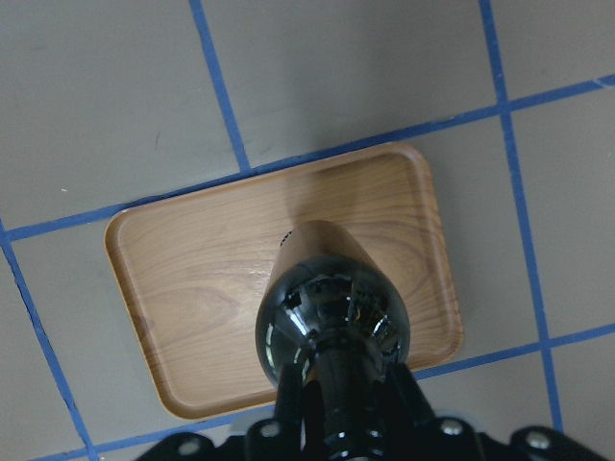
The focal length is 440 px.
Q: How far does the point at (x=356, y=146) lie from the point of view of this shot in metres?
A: 0.408
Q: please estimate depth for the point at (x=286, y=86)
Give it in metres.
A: 0.396
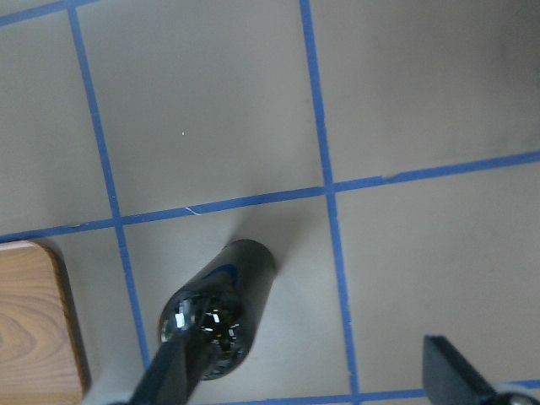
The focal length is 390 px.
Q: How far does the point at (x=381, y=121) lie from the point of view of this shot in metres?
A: 0.392
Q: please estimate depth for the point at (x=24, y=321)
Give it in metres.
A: 0.479
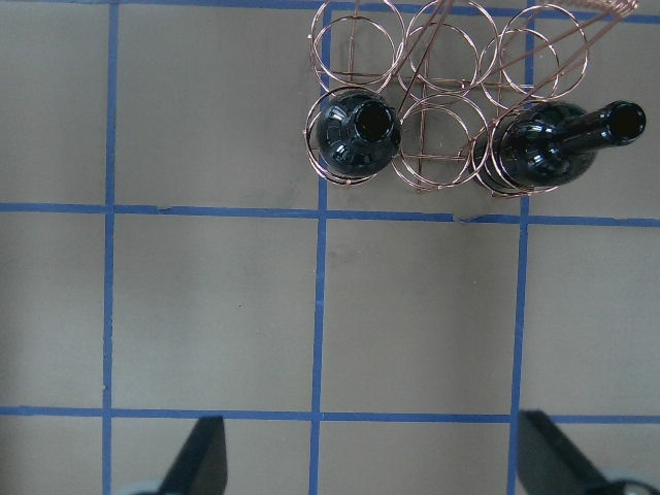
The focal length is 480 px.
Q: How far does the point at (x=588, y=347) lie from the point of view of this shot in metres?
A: 0.567
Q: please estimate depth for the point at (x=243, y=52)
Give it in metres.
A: 0.542
